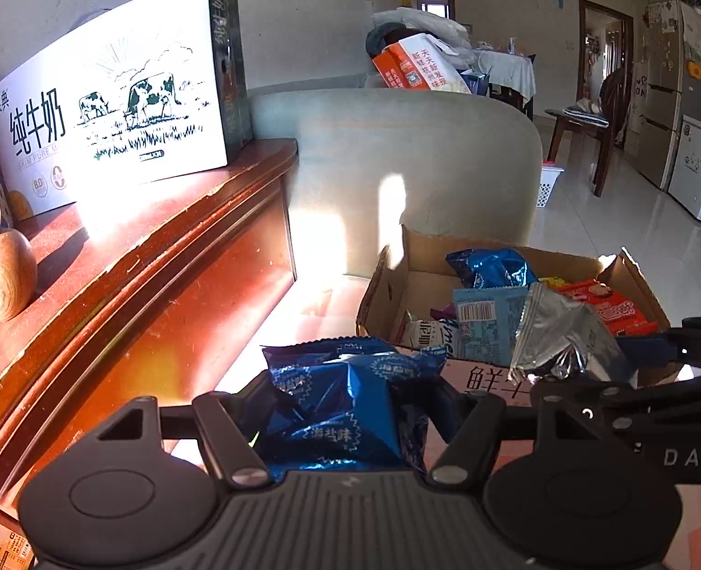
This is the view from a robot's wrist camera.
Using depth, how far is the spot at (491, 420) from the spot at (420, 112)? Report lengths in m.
0.329 meters.
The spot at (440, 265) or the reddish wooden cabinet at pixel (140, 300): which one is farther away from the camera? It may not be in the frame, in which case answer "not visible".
The spot at (440, 265).
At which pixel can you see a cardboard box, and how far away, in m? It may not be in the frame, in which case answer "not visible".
(491, 380), 0.234 meters
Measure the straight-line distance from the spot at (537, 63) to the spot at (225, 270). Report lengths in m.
4.659 meters.
